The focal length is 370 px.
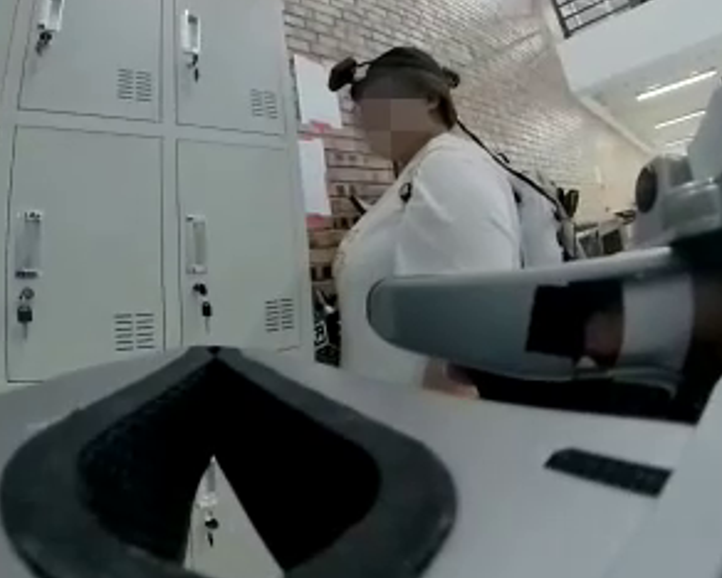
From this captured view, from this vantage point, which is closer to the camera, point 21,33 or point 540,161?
point 21,33

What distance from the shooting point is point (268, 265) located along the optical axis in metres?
0.732

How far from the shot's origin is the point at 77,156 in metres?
0.449

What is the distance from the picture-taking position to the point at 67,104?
42.2 cm

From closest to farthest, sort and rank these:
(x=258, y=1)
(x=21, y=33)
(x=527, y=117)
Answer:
(x=21, y=33), (x=258, y=1), (x=527, y=117)

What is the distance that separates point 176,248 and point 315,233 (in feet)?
2.576

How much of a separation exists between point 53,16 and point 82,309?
0.539 metres

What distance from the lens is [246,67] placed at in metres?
0.674

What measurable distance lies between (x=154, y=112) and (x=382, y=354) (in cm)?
61.4

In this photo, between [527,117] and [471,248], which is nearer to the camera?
[471,248]

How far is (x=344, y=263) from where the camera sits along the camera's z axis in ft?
2.496

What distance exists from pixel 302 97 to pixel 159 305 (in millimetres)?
1065

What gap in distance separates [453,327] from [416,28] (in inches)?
93.46

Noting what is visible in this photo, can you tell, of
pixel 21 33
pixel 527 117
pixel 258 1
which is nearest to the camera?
pixel 21 33

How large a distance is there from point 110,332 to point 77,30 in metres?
0.551

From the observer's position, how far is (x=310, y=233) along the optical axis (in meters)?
1.332

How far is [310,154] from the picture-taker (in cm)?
132.8

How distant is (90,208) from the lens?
0.475m

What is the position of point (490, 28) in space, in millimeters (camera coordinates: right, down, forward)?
(1246, -2022, 2763)

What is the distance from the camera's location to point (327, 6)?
1.423 metres

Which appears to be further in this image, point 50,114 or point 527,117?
point 527,117

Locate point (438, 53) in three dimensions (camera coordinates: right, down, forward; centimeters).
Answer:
(57.2, -137.6, 209.1)

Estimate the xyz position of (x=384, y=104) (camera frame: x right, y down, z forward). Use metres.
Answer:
(0.072, -0.395, 0.786)
